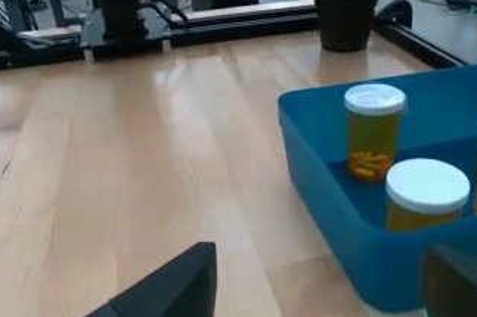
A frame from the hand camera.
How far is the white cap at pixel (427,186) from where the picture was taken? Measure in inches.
10.1 inches

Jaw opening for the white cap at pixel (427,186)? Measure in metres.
0.043 metres

